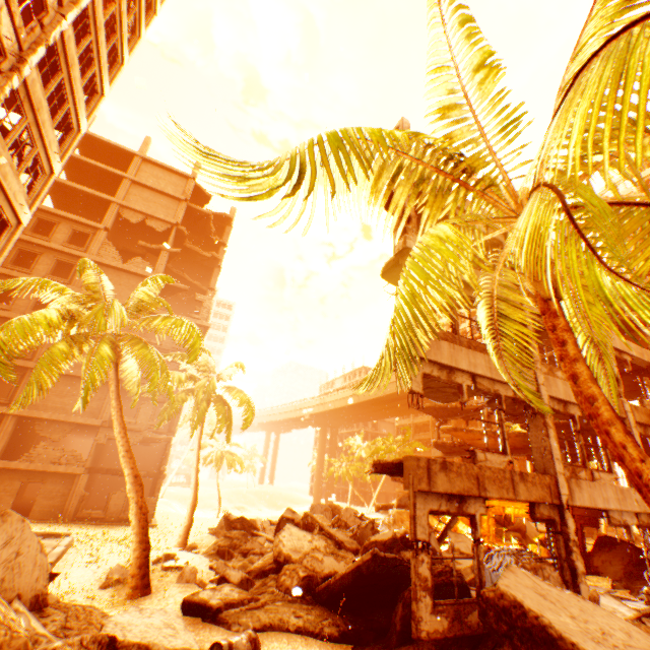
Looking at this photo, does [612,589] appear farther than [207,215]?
No

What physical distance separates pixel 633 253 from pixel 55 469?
2890 centimetres

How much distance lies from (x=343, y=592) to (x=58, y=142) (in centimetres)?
2045

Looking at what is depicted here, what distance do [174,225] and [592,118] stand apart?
34.4 m

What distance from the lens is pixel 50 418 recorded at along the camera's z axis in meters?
21.8

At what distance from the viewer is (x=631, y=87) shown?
172 centimetres

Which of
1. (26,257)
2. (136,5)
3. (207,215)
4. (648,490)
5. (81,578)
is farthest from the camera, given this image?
(207,215)

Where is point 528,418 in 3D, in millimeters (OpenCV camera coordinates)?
(6178, 2850, 9859)

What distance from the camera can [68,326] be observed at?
39.1 ft

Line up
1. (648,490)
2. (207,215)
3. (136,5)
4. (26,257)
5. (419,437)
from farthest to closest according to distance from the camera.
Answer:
(419,437), (207,215), (26,257), (136,5), (648,490)

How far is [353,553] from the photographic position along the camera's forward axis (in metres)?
11.6

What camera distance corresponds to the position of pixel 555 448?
918 centimetres

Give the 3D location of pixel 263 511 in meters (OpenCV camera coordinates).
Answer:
(-11.46, 34.75, 60.59)

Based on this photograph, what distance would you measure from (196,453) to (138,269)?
17.3 m

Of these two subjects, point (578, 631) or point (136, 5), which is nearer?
point (578, 631)

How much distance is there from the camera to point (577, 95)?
2191 millimetres

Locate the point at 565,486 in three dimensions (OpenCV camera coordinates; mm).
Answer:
(6501, 4385, 8797)

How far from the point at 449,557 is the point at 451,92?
811 centimetres

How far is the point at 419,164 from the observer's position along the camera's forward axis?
3.73 meters

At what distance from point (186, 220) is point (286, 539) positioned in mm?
33073

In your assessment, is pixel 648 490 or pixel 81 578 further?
pixel 81 578

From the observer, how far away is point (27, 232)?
2531 centimetres

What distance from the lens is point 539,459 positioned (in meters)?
9.27
